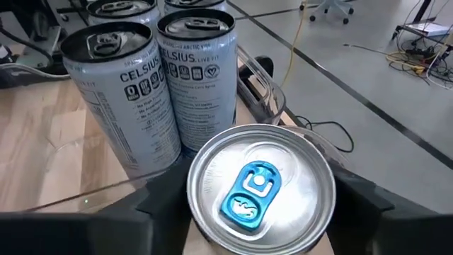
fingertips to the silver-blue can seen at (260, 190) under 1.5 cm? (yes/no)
No.
